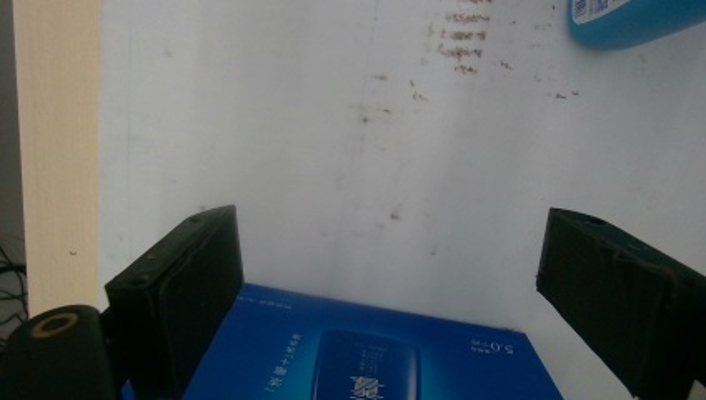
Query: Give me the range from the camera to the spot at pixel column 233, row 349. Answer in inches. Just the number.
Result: 8.7
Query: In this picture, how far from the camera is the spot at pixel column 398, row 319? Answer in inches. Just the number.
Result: 11.1
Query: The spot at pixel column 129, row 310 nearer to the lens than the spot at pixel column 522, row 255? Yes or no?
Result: Yes.
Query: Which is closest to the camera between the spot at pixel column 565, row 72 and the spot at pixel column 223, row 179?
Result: spot at pixel column 565, row 72
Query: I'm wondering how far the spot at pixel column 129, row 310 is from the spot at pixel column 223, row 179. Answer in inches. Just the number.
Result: 9.3
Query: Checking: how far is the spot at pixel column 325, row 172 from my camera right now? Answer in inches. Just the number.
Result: 10.9
